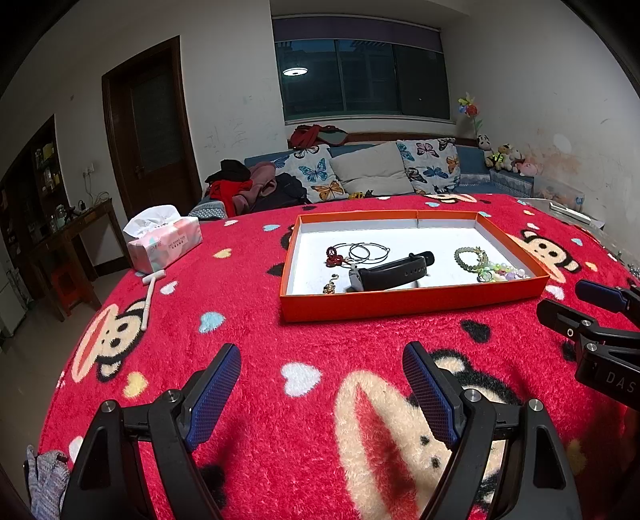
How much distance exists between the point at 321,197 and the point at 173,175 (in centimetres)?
139.6

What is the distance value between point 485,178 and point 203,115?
2.610m

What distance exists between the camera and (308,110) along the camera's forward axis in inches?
86.08

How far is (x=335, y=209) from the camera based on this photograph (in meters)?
0.473

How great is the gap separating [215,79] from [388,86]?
75.46 inches

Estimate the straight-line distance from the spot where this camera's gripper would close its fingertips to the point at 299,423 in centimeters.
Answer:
6.3

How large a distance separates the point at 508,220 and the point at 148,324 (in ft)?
2.035

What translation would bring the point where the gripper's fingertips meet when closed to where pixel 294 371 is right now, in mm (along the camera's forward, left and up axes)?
(48, 20, -36)

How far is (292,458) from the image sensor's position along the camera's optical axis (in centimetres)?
12.1

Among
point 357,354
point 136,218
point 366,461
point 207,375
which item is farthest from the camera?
point 136,218

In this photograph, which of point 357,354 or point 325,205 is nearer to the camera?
point 357,354

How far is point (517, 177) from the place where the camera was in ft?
4.918

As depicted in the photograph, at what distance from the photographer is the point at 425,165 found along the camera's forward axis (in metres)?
1.703

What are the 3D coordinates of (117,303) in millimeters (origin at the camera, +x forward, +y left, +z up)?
(283, 313, -38)

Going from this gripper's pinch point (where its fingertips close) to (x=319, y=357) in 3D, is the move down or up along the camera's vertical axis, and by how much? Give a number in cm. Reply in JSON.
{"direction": "down", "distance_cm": 2.7}

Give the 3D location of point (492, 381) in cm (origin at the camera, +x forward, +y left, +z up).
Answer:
(14.0, -13.0, -7.8)

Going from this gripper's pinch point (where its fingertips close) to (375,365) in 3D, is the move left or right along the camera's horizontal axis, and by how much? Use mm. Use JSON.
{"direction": "right", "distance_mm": 42}

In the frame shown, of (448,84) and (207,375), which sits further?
(448,84)

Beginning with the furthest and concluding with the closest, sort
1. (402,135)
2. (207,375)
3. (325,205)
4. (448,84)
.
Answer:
(448,84)
(402,135)
(325,205)
(207,375)

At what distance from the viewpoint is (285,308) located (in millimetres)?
212

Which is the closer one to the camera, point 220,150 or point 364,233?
point 364,233

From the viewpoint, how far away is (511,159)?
1.558m

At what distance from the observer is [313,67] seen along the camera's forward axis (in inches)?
75.25

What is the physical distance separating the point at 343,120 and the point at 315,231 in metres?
2.371

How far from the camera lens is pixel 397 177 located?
68.71 inches

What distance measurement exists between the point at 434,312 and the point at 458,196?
1.443 feet

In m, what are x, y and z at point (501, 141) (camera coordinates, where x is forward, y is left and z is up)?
(1.676, -1.821, 1.382)
